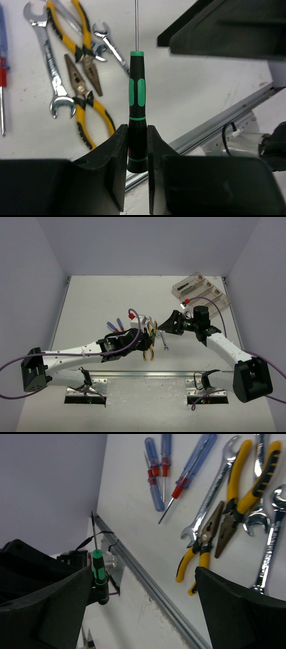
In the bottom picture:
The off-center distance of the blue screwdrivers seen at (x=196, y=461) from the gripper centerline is 3.5 inches right.
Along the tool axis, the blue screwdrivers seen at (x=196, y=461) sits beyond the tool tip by 8.3 inches.
